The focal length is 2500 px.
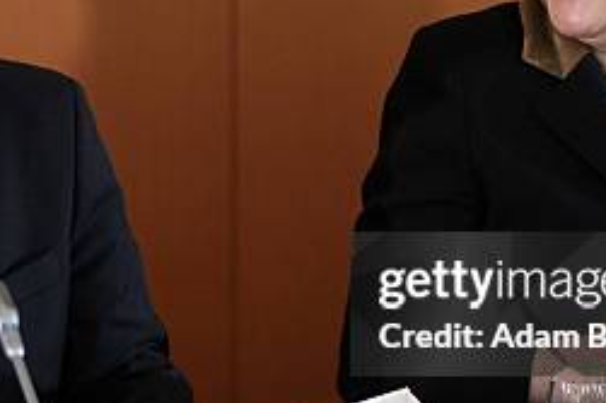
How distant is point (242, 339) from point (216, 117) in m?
0.41

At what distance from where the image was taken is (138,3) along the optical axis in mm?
4294

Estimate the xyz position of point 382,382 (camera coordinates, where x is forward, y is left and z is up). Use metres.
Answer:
(3.23, -0.10, -0.23)

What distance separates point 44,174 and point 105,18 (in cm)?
138

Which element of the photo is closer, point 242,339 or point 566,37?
point 566,37

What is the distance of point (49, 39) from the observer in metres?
4.26

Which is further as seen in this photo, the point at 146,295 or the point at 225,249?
the point at 225,249

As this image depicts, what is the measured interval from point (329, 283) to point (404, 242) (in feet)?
4.00

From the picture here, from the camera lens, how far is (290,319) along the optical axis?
4.50 m

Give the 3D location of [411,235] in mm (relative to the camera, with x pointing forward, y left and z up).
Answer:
(3280, -142, -44)

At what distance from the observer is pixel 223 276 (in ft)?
14.6

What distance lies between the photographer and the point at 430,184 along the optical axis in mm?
3274

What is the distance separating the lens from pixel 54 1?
4.25 metres

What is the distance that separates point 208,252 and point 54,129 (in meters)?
1.50

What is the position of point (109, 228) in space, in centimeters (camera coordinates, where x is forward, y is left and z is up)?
(297, 23, -3)

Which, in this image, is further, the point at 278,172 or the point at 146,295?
the point at 278,172

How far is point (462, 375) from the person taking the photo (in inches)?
125

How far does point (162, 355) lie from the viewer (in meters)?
2.96

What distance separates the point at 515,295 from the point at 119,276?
593 mm

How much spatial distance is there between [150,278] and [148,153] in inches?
8.8

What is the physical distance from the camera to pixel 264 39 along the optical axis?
437 centimetres
